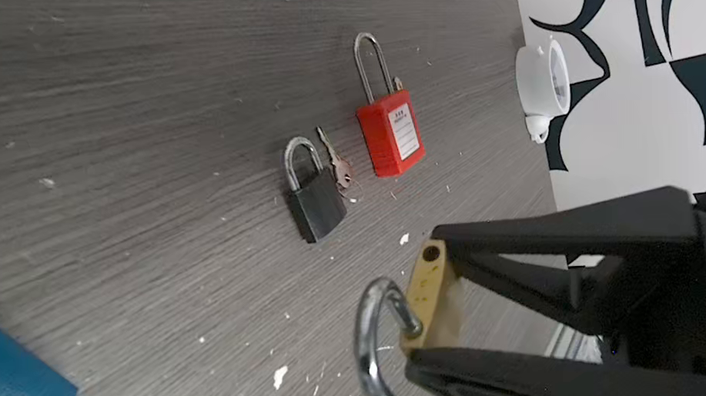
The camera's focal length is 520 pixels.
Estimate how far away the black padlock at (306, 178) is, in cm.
26.8
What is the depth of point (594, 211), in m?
0.157
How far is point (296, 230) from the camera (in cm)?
27.7
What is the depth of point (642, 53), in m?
0.665
